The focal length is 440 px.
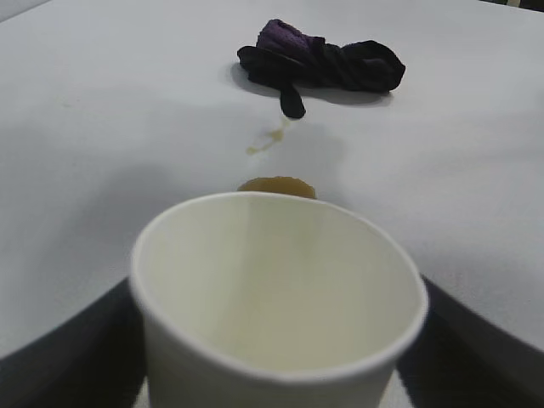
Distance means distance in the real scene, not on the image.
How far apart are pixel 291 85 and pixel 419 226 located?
0.507 ft

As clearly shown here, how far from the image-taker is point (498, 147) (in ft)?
1.043

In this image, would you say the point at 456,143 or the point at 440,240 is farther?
the point at 456,143

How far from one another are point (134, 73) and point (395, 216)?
0.759 ft

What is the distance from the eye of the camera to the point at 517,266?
0.226 metres

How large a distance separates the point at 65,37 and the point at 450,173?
33.1 cm

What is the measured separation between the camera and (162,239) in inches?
4.34

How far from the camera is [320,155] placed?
0.948 feet

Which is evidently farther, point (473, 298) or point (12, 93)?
point (12, 93)

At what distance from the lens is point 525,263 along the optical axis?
22.8cm

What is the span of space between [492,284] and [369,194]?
8.1cm

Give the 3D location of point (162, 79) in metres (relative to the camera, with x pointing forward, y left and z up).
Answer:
(0.347, 0.090, 0.089)

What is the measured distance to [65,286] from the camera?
0.625ft

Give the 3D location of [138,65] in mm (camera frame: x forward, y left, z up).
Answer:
(356, 112, 103)

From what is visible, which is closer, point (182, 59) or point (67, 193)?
point (67, 193)

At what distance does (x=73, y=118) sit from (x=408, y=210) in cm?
22.2

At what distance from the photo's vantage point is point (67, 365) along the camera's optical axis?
0.073 m

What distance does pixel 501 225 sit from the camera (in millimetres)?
250

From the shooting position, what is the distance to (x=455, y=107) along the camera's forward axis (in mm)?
361

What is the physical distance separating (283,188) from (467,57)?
30.1cm

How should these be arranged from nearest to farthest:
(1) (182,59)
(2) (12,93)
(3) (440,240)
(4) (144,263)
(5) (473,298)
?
(4) (144,263)
(5) (473,298)
(3) (440,240)
(2) (12,93)
(1) (182,59)

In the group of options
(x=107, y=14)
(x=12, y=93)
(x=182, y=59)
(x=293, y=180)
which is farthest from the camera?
(x=107, y=14)

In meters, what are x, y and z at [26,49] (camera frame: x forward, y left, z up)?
(0.356, 0.202, 0.115)
